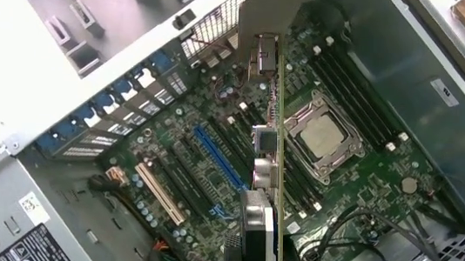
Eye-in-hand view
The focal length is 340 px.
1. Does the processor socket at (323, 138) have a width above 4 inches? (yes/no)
No.
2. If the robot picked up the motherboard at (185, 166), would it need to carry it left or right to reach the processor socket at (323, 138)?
right
